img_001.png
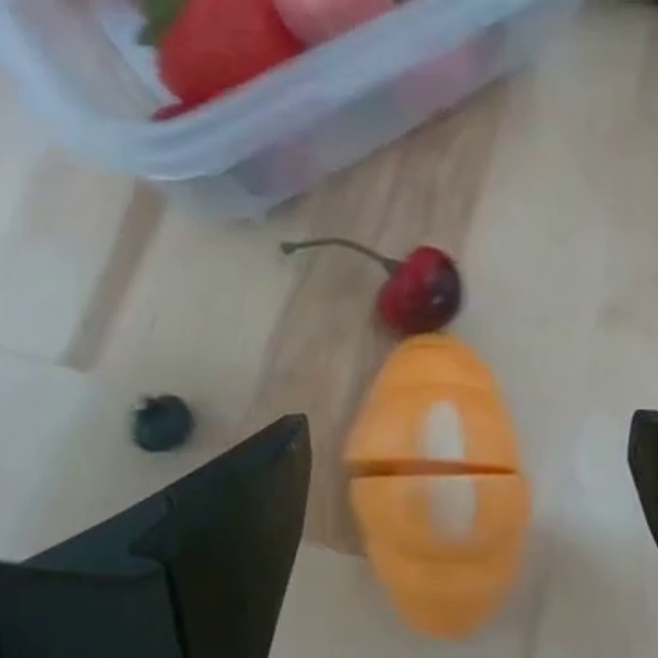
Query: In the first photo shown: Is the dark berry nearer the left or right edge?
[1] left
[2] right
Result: 1
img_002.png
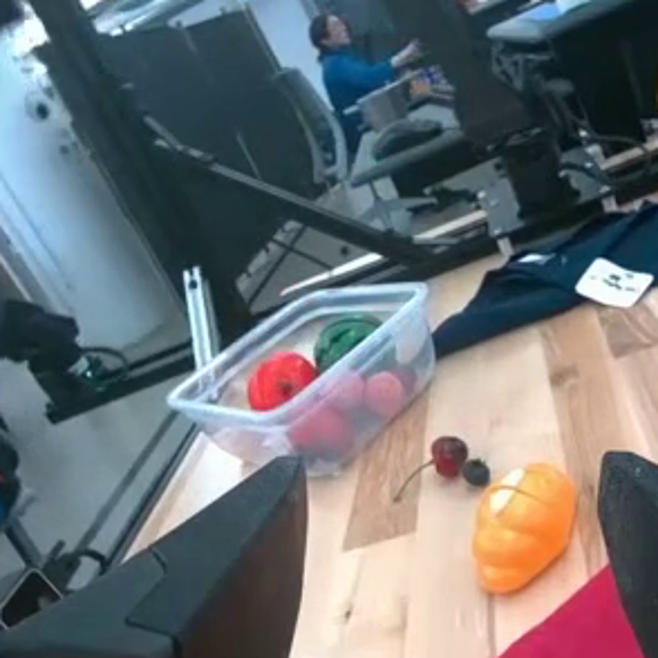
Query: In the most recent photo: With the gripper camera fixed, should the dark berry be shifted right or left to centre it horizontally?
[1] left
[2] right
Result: 1
